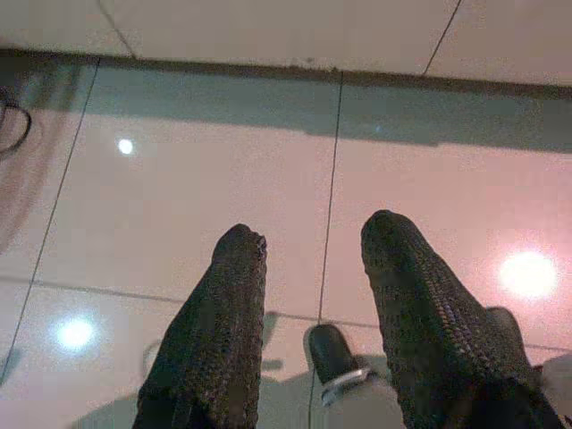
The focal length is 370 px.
- Out of the spot at x=424, y=334 and the spot at x=115, y=308, which one is the farther away?
- the spot at x=115, y=308
- Could you tell me how far apart the spot at x=115, y=308 and the spot at x=121, y=280 really are in centimetres?
- 5.5 cm
- Estimate depth: the spot at x=54, y=265. Measure in centimetres.
- 70.6 cm
- Give the depth of the spot at x=357, y=174 relative to the camera. Measure in centimetres.
- 72.2 cm
- Measure the straight-line distance from the spot at x=357, y=174 to the spot at x=357, y=145. Measure in centimetres.
- 7.0 cm
- Estimate, in the real 3D scene, the distance from the spot at x=54, y=265 to the spot at x=424, y=334. Measure in centimetres.
- 81.0 cm
